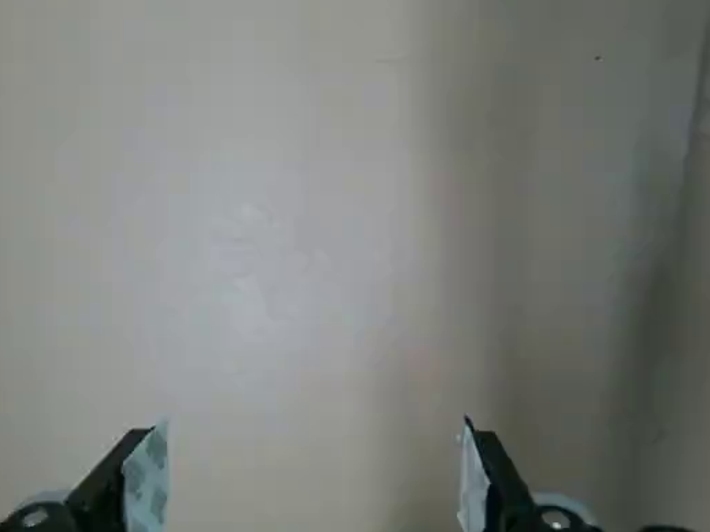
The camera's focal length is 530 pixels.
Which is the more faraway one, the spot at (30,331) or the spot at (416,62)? spot at (30,331)
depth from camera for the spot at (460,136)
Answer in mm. 493
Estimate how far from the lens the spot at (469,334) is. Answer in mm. 546
